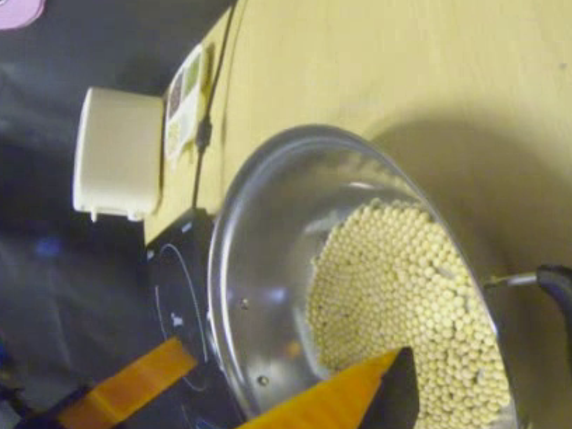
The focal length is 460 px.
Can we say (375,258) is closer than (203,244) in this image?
Yes

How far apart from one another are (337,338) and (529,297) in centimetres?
17.0

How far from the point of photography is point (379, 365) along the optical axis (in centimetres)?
13.9

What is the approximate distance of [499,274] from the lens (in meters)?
0.212

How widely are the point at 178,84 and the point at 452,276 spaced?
0.615m

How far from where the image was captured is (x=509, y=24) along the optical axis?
8.43 inches

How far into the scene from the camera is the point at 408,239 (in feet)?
0.898

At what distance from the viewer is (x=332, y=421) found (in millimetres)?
109

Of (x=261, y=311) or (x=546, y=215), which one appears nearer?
(x=546, y=215)

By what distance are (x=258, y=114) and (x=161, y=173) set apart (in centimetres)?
39.8

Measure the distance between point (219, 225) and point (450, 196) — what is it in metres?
0.161

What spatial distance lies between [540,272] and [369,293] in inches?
7.31

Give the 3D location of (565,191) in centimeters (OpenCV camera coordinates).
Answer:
(13.4, -1.2, 18.6)

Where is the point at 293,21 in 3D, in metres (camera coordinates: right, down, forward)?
(-0.009, -0.220, 0.437)

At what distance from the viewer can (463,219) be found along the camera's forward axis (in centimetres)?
23.9

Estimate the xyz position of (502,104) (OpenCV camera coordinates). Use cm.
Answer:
(11.6, -6.9, 21.8)

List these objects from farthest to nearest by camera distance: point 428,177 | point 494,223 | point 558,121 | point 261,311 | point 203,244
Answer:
1. point 203,244
2. point 261,311
3. point 428,177
4. point 494,223
5. point 558,121

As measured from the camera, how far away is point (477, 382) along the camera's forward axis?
0.758ft

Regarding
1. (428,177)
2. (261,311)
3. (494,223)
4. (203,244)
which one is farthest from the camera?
(203,244)

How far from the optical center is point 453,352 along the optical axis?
9.64 inches

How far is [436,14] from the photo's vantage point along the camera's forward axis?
0.264m

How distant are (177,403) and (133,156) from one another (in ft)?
1.520

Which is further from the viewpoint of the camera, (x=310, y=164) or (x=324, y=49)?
(x=324, y=49)
